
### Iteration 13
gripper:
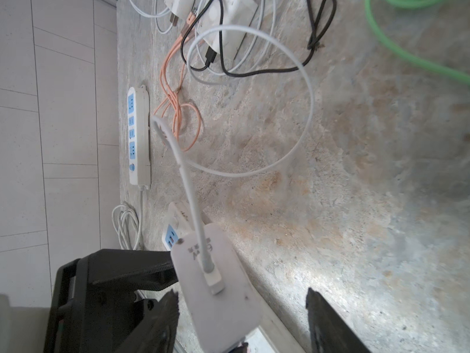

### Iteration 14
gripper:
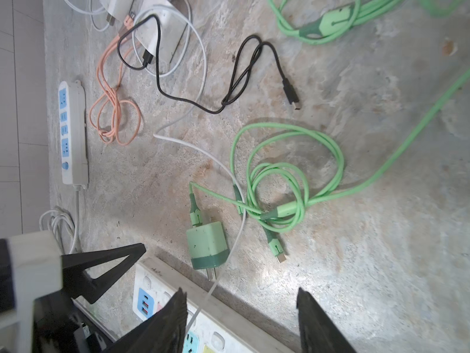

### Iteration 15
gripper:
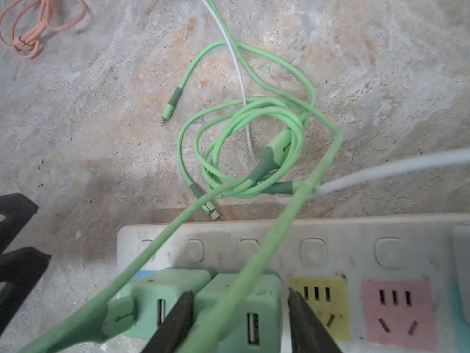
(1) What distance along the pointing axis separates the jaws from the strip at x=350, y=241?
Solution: approximately 3.1cm
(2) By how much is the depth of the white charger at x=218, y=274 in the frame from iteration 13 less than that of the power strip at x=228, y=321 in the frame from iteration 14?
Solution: 12.9cm
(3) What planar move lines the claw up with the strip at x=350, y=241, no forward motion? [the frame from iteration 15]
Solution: 6.8cm right, then 0.7cm up
